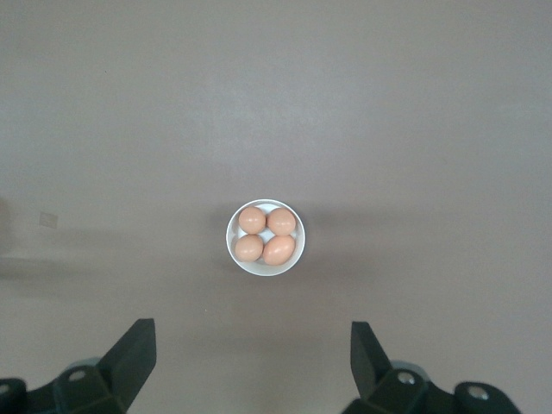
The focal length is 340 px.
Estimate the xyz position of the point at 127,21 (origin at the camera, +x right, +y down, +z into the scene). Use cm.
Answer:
(-23.1, -28.5, 50.6)

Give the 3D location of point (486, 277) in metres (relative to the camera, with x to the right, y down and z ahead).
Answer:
(0.351, 0.116, 0.556)

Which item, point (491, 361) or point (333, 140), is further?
point (491, 361)

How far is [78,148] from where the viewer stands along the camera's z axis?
535 millimetres

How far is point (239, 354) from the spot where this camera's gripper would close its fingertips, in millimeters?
467

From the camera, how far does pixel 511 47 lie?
503 mm

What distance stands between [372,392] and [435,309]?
1.743ft

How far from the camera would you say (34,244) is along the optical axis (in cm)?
55.9

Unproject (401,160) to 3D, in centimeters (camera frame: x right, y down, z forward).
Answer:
(19.6, -7.6, 53.0)

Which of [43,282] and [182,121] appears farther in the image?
[43,282]

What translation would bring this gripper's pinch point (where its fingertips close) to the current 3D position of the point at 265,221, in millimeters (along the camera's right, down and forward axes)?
(-9, -40, 345)

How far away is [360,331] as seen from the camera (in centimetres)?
13.5

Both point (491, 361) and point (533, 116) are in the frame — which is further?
point (491, 361)

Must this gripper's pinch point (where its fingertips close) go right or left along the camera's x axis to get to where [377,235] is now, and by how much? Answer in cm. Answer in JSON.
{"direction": "right", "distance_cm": 17.4}

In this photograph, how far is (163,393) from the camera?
1.954 feet

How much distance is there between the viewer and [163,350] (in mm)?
583

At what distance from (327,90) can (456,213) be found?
289 millimetres

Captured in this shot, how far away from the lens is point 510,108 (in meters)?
0.516

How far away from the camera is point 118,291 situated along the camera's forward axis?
56.9cm

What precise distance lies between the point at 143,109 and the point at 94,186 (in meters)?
0.150

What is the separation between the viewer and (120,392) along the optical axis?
0.116 meters

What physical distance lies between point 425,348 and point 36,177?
0.718 m

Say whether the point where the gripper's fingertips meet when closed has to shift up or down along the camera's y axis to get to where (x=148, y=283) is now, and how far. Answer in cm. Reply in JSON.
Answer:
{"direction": "down", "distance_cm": 6.8}

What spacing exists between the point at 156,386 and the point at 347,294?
37.9 cm

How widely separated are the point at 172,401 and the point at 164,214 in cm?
34.3
